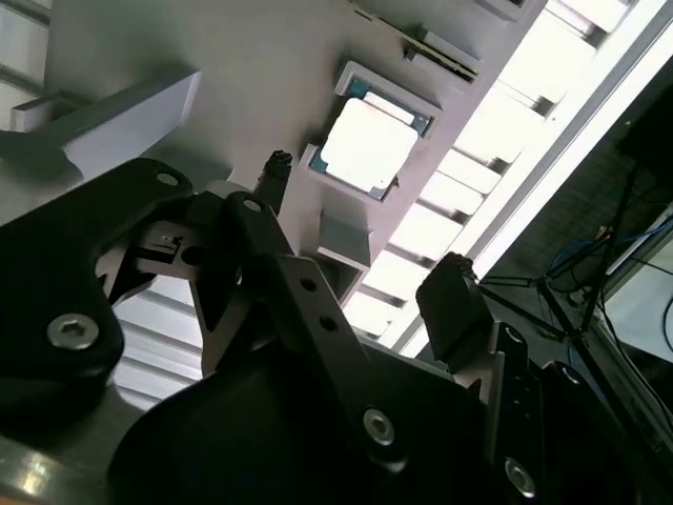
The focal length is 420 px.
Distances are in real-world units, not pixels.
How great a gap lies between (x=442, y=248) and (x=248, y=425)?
240 mm

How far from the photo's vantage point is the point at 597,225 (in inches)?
47.55

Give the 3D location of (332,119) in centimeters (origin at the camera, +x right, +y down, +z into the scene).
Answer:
(-0.1, -7.3, 23.2)

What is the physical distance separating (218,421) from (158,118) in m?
0.169

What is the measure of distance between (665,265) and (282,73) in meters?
1.289

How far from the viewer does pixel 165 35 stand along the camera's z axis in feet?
0.696

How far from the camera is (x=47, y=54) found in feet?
0.720

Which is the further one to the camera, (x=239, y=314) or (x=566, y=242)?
(x=566, y=242)

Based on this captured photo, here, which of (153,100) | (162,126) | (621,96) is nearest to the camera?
(153,100)

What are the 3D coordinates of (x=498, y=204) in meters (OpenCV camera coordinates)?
(0.105, -0.029, 0.265)

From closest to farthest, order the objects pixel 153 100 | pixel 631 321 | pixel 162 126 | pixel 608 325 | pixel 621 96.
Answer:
pixel 153 100 < pixel 162 126 < pixel 621 96 < pixel 608 325 < pixel 631 321

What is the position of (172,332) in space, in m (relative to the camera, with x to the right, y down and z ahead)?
(-0.129, 0.066, 0.332)

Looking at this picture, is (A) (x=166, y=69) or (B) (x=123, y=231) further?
(A) (x=166, y=69)

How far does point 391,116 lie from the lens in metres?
0.216

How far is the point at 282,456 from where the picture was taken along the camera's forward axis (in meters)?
0.060

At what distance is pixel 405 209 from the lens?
10.28 inches

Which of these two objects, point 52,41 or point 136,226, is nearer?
point 136,226

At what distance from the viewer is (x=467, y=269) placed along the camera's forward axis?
144 mm

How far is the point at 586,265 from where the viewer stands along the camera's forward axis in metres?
1.205

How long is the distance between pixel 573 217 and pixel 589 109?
3.639ft

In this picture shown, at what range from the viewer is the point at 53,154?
0.374 feet

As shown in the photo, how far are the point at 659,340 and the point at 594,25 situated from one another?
1.417 metres

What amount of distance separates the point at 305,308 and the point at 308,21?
0.587 feet
